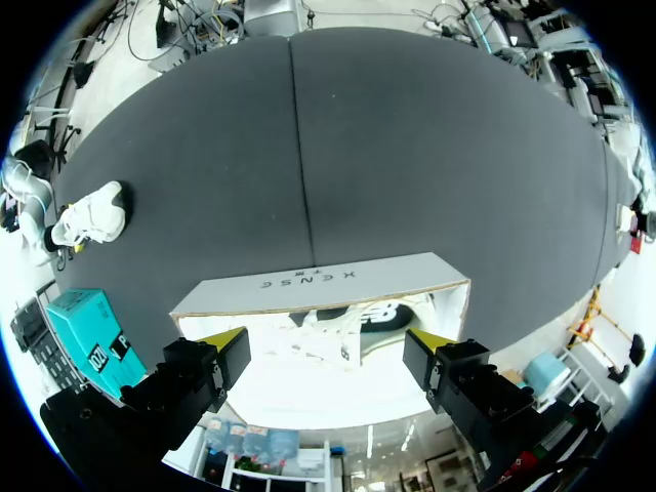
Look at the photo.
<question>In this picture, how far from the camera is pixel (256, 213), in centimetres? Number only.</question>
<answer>28.3</answer>
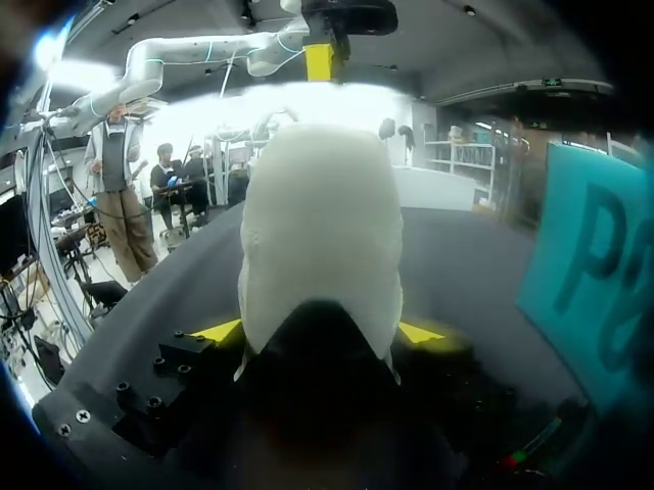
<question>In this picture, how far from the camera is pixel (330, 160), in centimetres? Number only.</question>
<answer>6.6</answer>
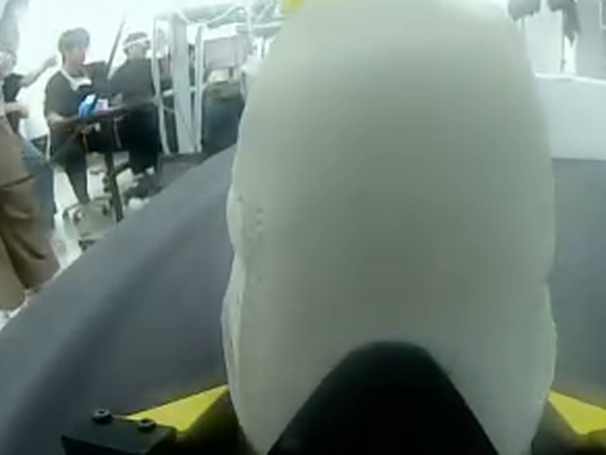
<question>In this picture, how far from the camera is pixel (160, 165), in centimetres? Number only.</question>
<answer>211.6</answer>
